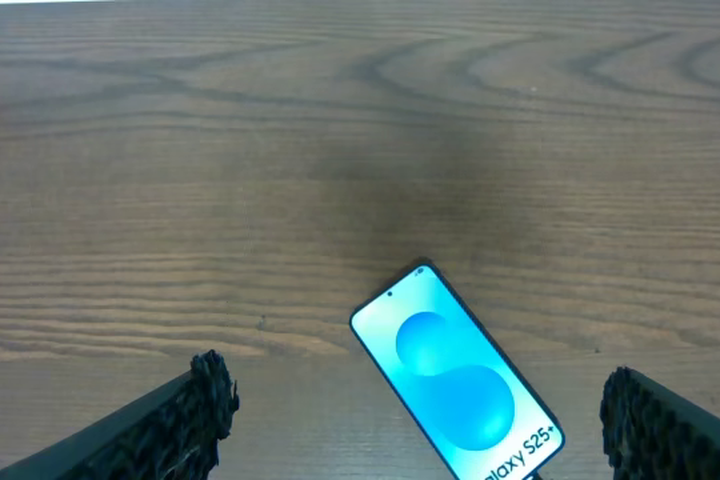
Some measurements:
The phone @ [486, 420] is at a depth of 29cm.
To aim the arm at the phone, jog it 5cm to the right and 16cm down.
